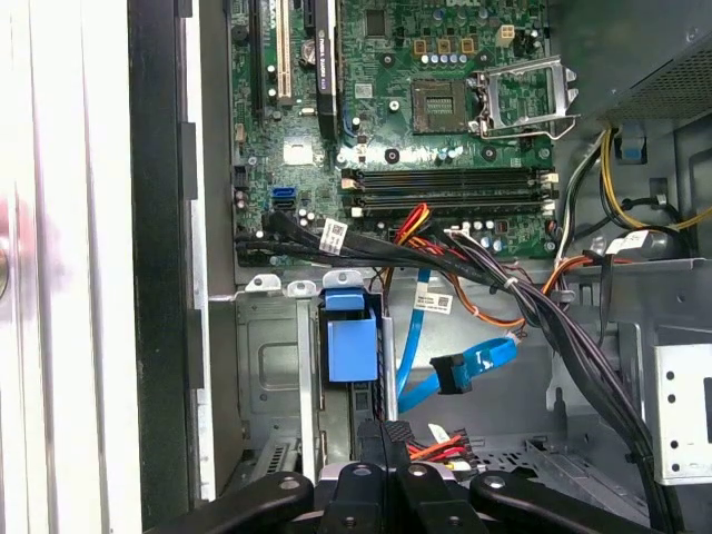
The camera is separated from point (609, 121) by 315 millimetres.
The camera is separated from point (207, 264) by 183 millimetres.
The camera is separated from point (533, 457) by 323 millimetres.
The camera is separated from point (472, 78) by 338 millimetres.
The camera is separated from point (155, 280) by 172 millimetres.
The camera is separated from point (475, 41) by 340 millimetres.
